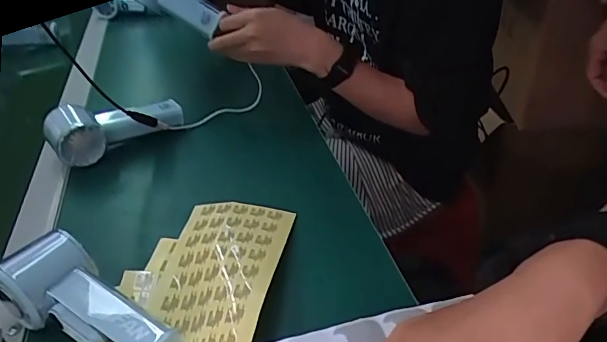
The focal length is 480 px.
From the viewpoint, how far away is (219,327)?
1.113ft

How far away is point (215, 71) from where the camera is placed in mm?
650

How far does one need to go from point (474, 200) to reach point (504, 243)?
0.12 m

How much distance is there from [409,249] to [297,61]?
0.50 metres

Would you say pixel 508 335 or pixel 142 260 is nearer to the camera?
pixel 508 335

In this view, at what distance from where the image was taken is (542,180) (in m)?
0.93

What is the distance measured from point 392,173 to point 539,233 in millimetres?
408

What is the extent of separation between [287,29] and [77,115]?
0.864 ft

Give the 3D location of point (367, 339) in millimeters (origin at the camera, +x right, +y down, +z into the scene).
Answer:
(44, 115, 326)

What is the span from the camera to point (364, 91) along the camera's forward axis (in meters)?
0.62

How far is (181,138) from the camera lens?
0.59m

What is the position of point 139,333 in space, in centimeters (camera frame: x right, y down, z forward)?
(-11.3, 11.2, 32.7)

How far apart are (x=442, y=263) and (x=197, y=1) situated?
0.69m

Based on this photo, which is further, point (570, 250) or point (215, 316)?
point (215, 316)

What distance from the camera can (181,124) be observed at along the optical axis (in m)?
0.59

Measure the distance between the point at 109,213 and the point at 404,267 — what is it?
63.2 centimetres

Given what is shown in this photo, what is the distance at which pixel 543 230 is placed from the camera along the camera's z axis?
0.96 metres

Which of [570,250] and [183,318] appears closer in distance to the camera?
[570,250]

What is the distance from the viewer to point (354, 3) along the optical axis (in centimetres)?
73.5

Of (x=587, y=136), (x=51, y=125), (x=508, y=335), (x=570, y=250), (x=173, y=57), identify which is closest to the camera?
(x=508, y=335)

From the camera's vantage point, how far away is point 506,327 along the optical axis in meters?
0.23

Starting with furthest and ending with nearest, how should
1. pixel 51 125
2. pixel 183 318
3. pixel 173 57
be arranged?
1. pixel 173 57
2. pixel 51 125
3. pixel 183 318

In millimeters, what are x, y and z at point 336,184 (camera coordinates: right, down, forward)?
(41, 17, 590)
